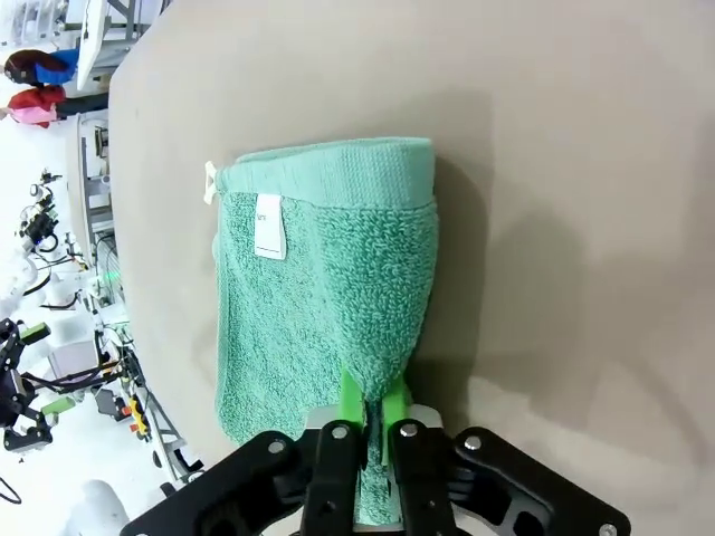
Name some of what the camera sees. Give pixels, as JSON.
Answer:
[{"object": "white label", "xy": [269, 225]}]

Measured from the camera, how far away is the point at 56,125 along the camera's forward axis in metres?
3.673

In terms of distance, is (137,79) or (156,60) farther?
(137,79)

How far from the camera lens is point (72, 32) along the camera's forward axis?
322.9cm

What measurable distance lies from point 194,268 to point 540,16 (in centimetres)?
33.1

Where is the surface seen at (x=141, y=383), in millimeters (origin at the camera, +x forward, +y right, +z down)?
(1695, -1033, 522)

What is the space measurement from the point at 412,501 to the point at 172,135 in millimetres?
365

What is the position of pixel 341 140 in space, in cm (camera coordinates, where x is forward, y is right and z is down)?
(17.7, -0.8, -6.0)

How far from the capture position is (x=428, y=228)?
12.2cm

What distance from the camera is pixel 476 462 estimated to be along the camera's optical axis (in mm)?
89

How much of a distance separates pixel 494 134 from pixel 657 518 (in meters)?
0.150

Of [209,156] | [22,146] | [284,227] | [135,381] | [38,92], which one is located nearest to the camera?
[284,227]

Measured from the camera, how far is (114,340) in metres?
1.528

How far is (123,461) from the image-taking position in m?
3.101

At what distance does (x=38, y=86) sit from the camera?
3.035m

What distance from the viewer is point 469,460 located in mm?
91

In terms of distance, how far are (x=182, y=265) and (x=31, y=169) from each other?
4.895 m

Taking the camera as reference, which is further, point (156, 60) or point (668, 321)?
point (156, 60)
